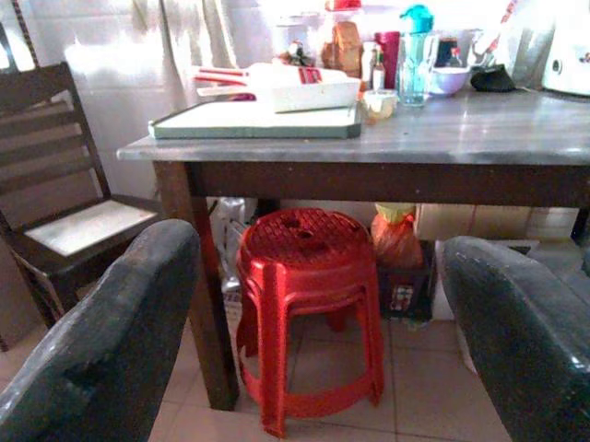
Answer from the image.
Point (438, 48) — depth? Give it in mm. Around 1033 mm
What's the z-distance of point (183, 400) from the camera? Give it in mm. Around 1017 mm
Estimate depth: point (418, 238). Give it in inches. Around 44.7 in
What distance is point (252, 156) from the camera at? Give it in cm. Around 58.0 cm
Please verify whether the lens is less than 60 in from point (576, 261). Yes
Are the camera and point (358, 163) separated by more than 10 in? Yes
